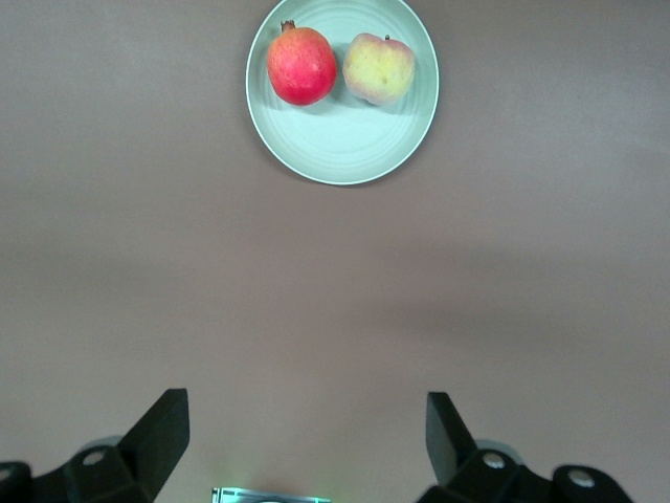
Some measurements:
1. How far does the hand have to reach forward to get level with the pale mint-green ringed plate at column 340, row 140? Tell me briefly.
Estimated 0.360 m.
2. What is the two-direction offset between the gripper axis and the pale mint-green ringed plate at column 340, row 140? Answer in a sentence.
Aligning the claw with the pale mint-green ringed plate at column 340, row 140 in the end effector's frame takes 0.018 m right and 0.158 m up.
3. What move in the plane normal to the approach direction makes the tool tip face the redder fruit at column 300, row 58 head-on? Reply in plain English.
0.025 m left and 0.232 m up to line up with the redder fruit at column 300, row 58.
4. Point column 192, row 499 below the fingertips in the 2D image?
Yes.
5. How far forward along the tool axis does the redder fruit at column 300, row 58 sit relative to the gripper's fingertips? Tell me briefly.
0.287 m more.
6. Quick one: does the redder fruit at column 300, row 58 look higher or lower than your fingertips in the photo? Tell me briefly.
In the photo, the redder fruit at column 300, row 58 appears higher than the fingertips.
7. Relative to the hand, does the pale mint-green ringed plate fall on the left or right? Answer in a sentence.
That's right.
